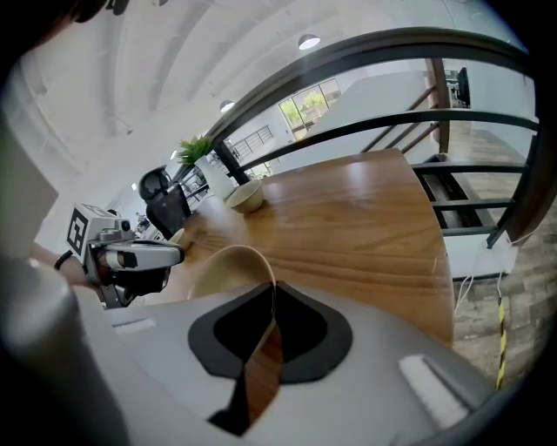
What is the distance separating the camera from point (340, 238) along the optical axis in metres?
0.168

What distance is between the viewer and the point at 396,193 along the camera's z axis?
0.160 m

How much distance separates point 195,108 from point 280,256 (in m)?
6.274

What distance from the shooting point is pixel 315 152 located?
5.887ft

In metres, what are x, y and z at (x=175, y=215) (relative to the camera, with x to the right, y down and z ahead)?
(-0.811, -0.026, 0.932)

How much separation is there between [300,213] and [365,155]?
224mm

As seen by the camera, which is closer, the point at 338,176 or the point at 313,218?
the point at 313,218

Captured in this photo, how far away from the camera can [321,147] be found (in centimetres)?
170.5

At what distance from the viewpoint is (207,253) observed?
1.067 ft

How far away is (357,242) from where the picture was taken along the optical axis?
150 millimetres

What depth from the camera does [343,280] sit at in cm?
13.0

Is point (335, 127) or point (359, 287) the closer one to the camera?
point (359, 287)

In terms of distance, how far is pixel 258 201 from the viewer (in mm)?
335

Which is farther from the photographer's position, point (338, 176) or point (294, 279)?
point (338, 176)

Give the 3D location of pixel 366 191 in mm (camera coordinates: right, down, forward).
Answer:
(157, -47, 197)

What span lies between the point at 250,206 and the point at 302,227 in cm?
15.9

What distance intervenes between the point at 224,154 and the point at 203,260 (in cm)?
52.6
